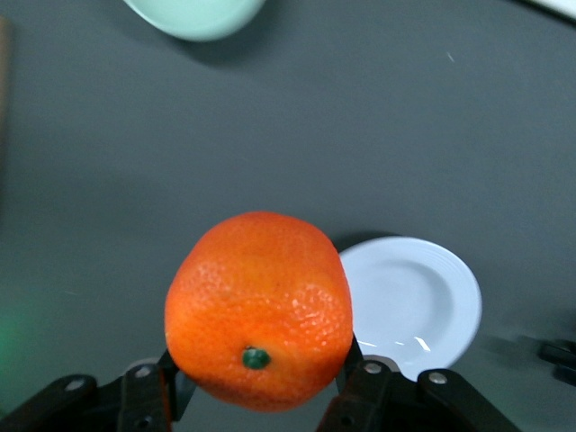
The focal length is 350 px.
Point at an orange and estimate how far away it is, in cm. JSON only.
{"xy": [258, 314], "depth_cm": 10.8}
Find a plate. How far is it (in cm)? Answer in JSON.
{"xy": [417, 301], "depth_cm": 44.8}
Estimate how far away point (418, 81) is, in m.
0.363
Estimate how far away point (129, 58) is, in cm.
34.8
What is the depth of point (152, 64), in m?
0.350
